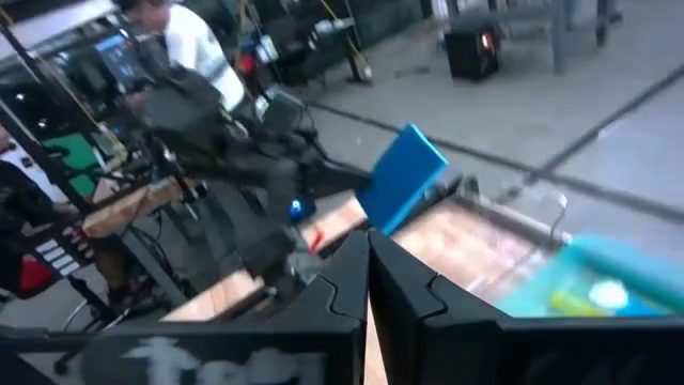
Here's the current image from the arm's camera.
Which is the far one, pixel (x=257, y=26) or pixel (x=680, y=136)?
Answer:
Pixel (x=257, y=26)
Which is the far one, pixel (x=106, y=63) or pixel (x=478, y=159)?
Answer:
Pixel (x=106, y=63)
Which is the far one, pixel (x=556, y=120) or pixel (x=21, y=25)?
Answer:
Pixel (x=21, y=25)
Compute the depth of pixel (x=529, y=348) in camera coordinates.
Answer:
0.1 feet
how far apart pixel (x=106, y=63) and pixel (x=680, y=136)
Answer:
12.6 feet
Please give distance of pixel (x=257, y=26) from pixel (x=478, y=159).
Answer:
10.2 feet
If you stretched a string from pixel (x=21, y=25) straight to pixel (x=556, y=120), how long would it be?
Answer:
17.2 feet
